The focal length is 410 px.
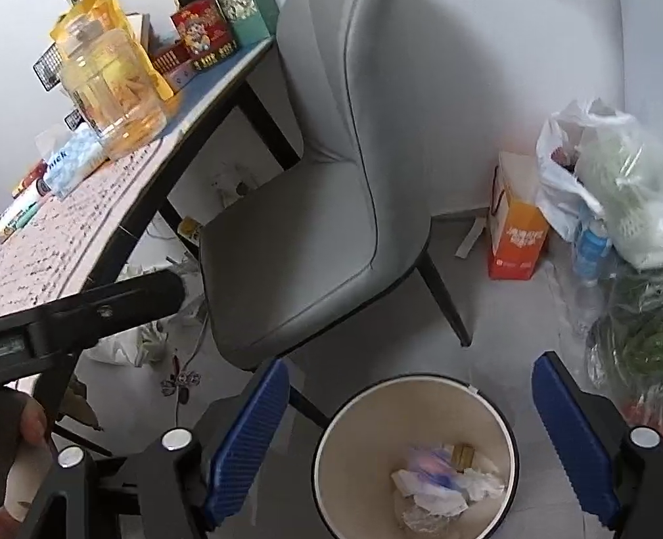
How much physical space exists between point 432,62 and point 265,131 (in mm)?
406

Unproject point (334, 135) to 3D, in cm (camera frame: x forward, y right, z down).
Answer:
(81.4, 0.1, -27.8)

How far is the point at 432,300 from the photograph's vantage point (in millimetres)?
1043

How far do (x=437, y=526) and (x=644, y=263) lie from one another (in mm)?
535

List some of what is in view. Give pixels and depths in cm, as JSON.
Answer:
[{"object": "pack", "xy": [429, 461], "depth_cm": 60.1}, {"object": "oil bottle", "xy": [110, 96], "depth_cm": 47.7}, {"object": "bin", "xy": [352, 434], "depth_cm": 50.7}]

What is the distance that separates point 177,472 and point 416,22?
0.890 m

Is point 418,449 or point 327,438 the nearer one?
point 327,438

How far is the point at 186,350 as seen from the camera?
4.410 feet

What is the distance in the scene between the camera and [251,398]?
96 mm

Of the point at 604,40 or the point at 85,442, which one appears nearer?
the point at 604,40

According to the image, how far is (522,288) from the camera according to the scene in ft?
3.133

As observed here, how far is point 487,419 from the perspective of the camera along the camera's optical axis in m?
0.430

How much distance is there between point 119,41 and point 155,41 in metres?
0.479

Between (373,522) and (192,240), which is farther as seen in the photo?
(192,240)

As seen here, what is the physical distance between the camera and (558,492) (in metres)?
0.622

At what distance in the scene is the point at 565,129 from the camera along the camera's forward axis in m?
0.718

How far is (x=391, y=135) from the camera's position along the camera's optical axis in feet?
1.589

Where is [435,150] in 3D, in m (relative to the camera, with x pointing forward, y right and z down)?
(0.966, 0.258, -0.302)
